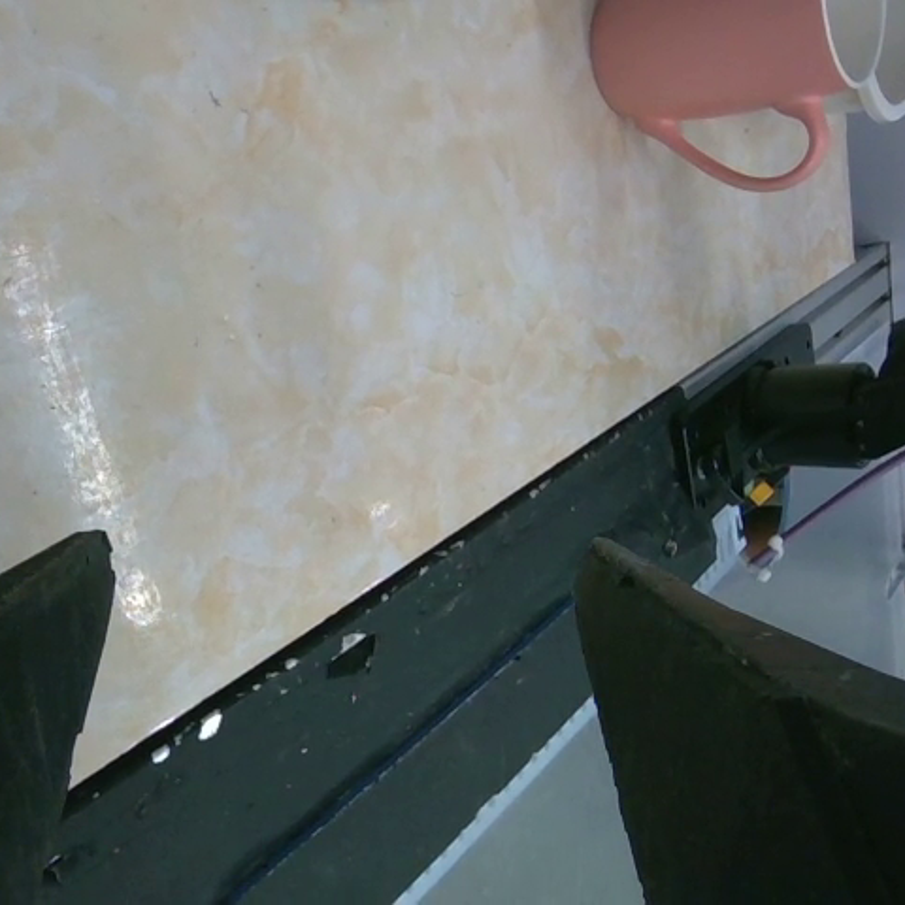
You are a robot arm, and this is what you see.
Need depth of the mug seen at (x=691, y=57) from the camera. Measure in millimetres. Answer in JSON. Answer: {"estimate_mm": 350}
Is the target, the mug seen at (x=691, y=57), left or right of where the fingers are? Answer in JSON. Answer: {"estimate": "right"}
